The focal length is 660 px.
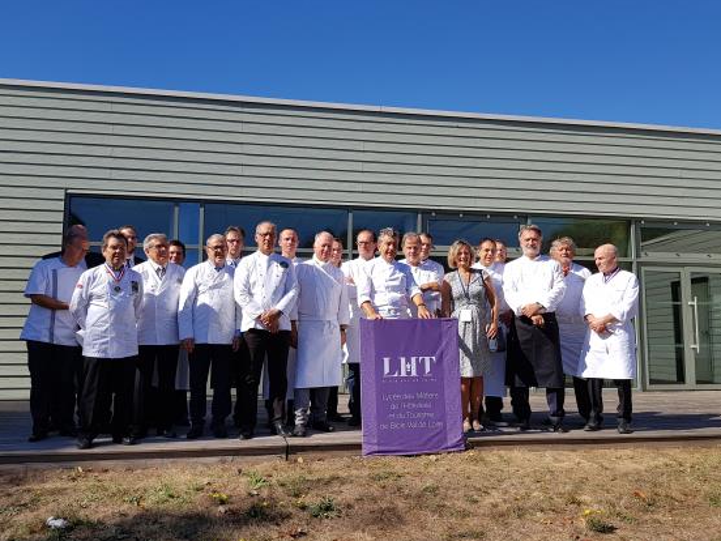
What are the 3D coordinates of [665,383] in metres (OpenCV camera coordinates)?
(5.31, 1.97, 11.50)

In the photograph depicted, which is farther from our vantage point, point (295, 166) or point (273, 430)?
point (295, 166)

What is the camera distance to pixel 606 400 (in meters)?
9.59

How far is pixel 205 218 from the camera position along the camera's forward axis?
9988mm

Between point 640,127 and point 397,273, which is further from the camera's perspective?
point 640,127

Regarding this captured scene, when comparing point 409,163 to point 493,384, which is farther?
point 409,163

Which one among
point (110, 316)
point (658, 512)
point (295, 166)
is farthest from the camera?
point (295, 166)

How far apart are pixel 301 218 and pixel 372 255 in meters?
4.12

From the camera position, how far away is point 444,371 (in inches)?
214

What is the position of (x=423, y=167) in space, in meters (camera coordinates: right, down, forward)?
(1.04, -1.68, 10.78)

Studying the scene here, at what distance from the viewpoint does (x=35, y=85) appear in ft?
31.7

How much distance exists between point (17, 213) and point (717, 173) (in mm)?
11713

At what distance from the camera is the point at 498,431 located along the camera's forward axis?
5.95m

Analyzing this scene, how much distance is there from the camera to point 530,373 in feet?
19.9

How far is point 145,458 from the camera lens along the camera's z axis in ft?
16.0

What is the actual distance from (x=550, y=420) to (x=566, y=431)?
251 mm

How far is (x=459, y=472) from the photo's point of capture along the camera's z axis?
481 cm

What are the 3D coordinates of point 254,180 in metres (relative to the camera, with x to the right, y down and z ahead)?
(-1.65, -1.39, 10.17)

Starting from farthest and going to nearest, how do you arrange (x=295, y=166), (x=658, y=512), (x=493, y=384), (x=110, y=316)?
1. (x=295, y=166)
2. (x=493, y=384)
3. (x=110, y=316)
4. (x=658, y=512)

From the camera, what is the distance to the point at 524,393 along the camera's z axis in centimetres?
617

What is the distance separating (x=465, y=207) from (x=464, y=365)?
18.0 feet

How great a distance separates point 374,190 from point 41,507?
7.42 metres

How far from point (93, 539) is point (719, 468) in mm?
4584
